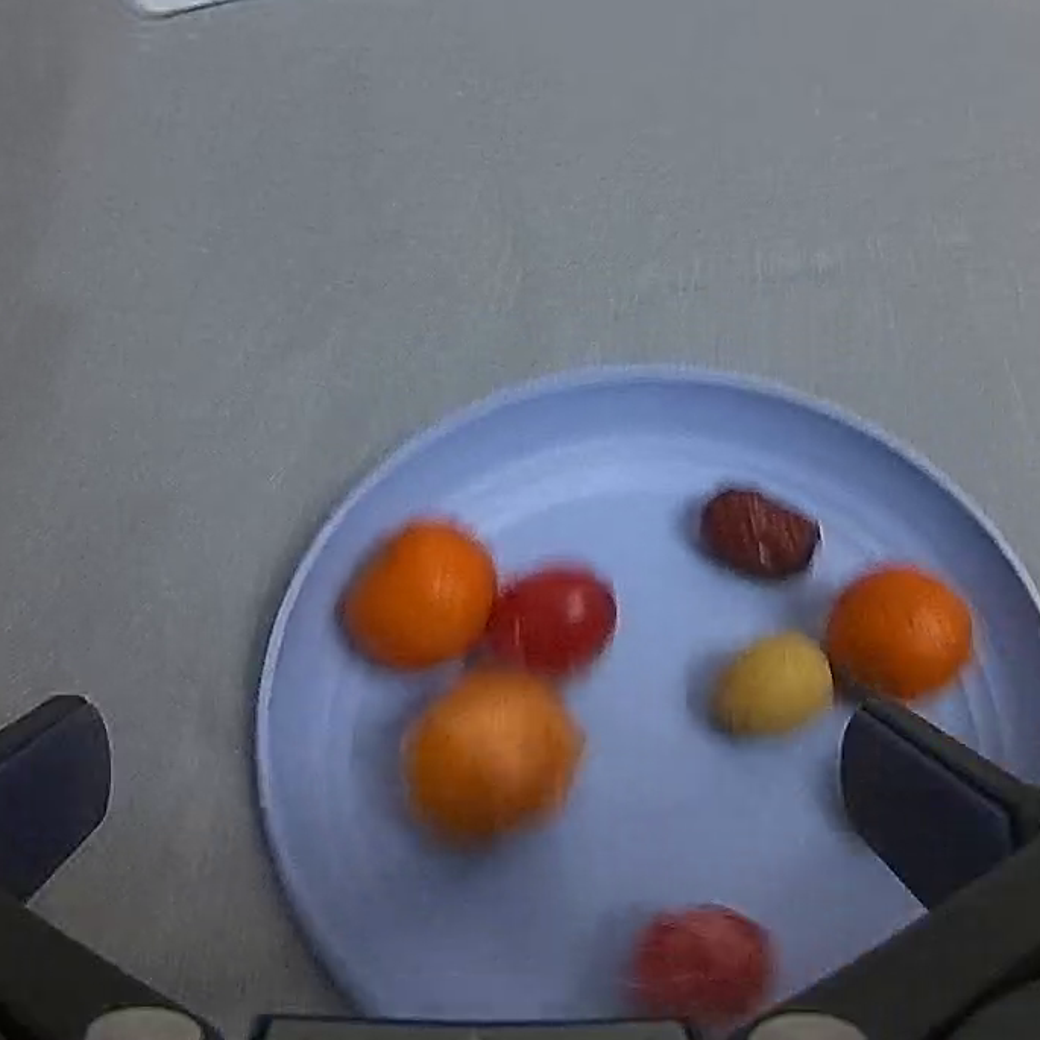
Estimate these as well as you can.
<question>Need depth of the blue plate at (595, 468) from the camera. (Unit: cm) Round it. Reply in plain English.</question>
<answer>The blue plate at (595, 468) appears at a camera distance of 30cm.</answer>
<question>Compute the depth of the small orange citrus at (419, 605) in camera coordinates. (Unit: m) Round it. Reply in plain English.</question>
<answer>From the viewpoint of this photo, the small orange citrus at (419, 605) is 0.26m away.</answer>
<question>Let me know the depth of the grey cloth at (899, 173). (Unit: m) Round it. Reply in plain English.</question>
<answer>The z-distance from the camera to the grey cloth at (899, 173) is 0.39m.</answer>
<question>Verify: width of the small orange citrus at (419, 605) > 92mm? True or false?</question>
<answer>false</answer>
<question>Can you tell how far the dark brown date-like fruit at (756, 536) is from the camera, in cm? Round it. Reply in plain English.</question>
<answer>The depth of the dark brown date-like fruit at (756, 536) is 29cm.</answer>
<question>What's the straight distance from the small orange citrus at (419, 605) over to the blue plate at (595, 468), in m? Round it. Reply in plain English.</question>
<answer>The 3D distance between the small orange citrus at (419, 605) and the blue plate at (595, 468) comes to 0.07m.</answer>
